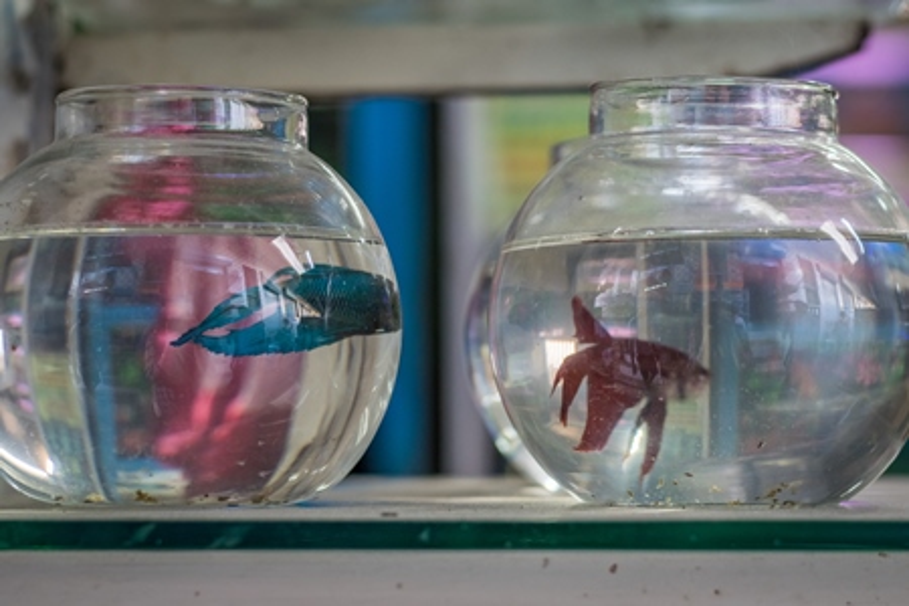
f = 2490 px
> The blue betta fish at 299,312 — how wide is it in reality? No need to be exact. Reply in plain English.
It's about 2 centimetres across.
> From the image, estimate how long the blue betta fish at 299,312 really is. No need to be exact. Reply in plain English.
close to 6 centimetres
